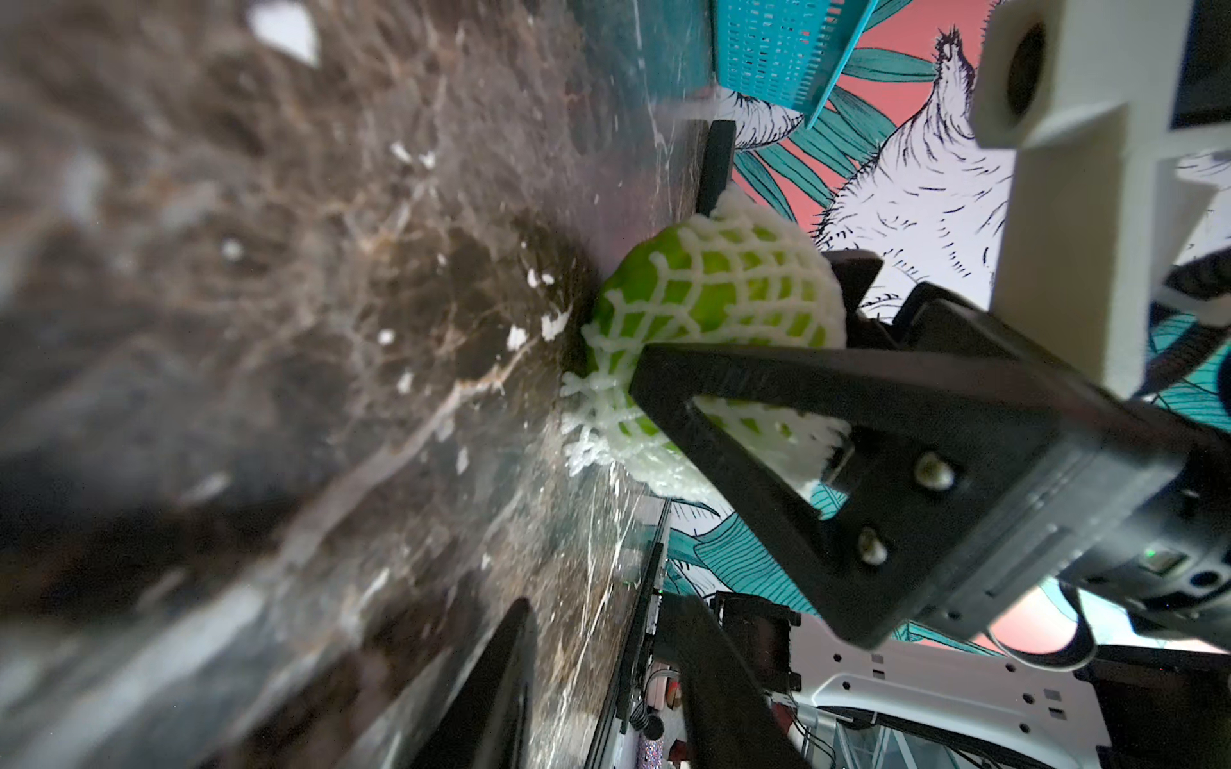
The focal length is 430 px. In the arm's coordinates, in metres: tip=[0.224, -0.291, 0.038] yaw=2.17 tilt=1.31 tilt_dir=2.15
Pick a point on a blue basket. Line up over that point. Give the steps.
Blue basket: pixel (784, 43)
Going straight down, the gripper lands at: (498, 589)
Gap right in the picture ≈ 0.387 m
Gap up in the picture ≈ 0.143 m
Picture right, in the arm's axes = (cos(yaw), sin(yaw)) = (cos(2.17), sin(2.17)) = (-0.564, 0.826)
Picture up, in the arm's axes = (-sin(yaw), cos(yaw)) = (-0.826, -0.564)
Move = gap right × picture right + gap up × picture up = 0.387 × (-0.564, 0.826) + 0.143 × (-0.826, -0.564) = (-0.336, 0.239) m
New position = tip + move = (0.224, -0.291) + (-0.336, 0.239) = (-0.112, -0.052) m
Distance to move = √((-0.336)² + 0.239²) = 0.412 m
Lined up before moving (within 0.02 m)? 0.412 ≥ 0.02, so no
